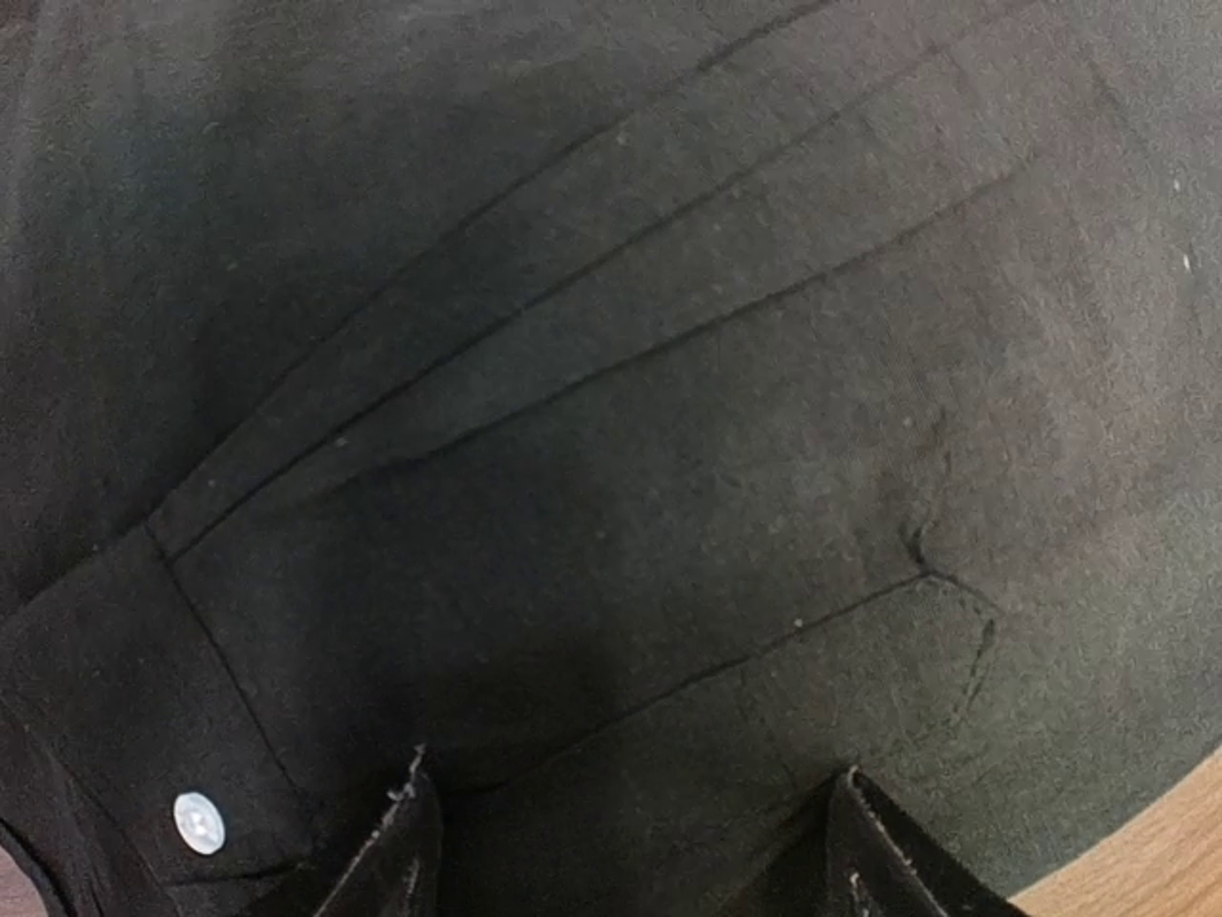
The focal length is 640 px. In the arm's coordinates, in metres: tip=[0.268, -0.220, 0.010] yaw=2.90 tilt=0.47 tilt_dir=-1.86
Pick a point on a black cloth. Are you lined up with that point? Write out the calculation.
Black cloth: at (663, 409)
Where the gripper would land: (634, 810)
Offset right in the image ≈ 0.004 m
Offset up in the image ≈ 0.063 m
Image right, in the arm's axes = (cos(yaw), sin(yaw)) = (cos(2.90), sin(2.90)) = (-0.971, 0.239)
Image up, in the arm's axes = (-sin(yaw), cos(yaw)) = (-0.239, -0.971)
Move = offset right × image right + offset up × image up = 0.004 × (-0.971, 0.239) + 0.063 × (-0.239, -0.971) = (-0.019, -0.060) m
New position = tip + move = (0.268, -0.220) + (-0.019, -0.060) = (0.249, -0.280) m
Distance to move = √((-0.019)² + (-0.060)²) = 0.063 m
Lined up (within 0.02 m)? 0.063 ≥ 0.02, so no
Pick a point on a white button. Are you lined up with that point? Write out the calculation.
White button: at (201, 826)
Where the gripper would land: (634, 810)
Offset right in the image ≈ -0.081 m
Offset up in the image ≈ -0.013 m
Image right, in the arm's axes = (cos(yaw), sin(yaw)) = (cos(2.90), sin(2.90)) = (-0.971, 0.239)
Image up, in the arm's axes = (-sin(yaw), cos(yaw)) = (-0.239, -0.971)
Move = offset right × image right + offset up × image up = -0.081 × (-0.971, 0.239) + (-0.013) × (-0.239, -0.971) = (0.082, -0.007) m
New position = tip + move = (0.268, -0.220) + (0.082, -0.007) = (0.350, -0.227) m
Distance to move = √(0.082² + (-0.007)²) = 0.082 m
Lined up (within 0.02 m)? 0.082 ≥ 0.02, so no
